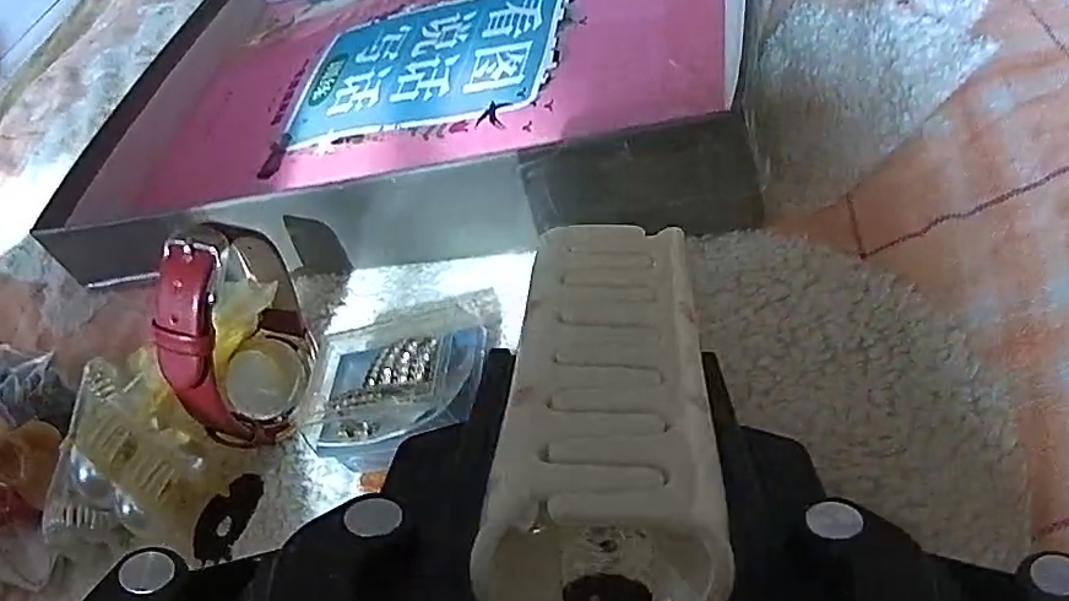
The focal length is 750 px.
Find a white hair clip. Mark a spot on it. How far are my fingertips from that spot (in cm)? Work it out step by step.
Where the fingertips would meet: at (607, 397), depth ≈ 12.9 cm
White hair clip: at (602, 420), depth ≈ 8.5 cm
Ahead = object depth - fingertip depth = 8.5 - 12.9 = -4.4 cm
Right of the fingertips ≈ -0.1 cm
Down from the fingertips ≈ -1.0 cm
Straight-line distance = sqrt(ahead^2 + right^2 + down^2) = sqrt((-4.4)^2 + (-0.1)^2 + (-1.0)^2) = 4.5 cm
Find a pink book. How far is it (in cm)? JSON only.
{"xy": [473, 70], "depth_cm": 29.2}
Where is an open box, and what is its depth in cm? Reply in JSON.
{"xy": [413, 231], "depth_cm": 21.5}
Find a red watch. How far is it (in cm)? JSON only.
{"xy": [217, 352], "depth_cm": 16.8}
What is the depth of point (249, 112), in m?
0.34
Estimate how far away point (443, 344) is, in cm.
18.2
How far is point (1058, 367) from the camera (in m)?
0.13
